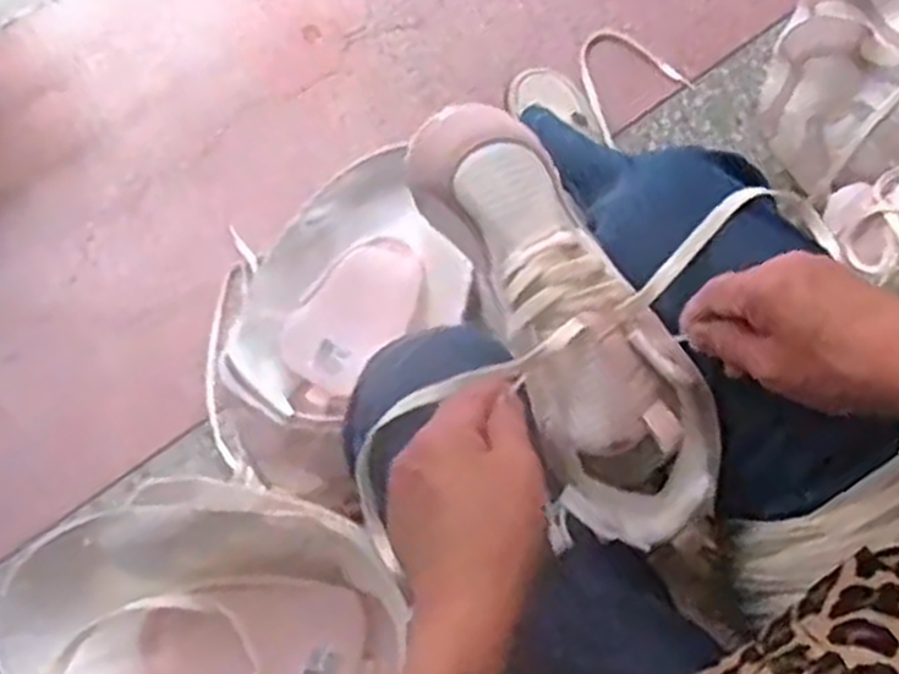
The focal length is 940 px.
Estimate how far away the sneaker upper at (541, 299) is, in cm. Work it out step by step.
Endpoints: (464, 103), (677, 537)
True size ≈ 25.2 cm
Apparent size = √((677 − 464)² + (537 − 103)²) = 483 px
Depth = focal length × true size ÷ apparent size = 940 × 25.2 ÷ 483 = 49.0 cm
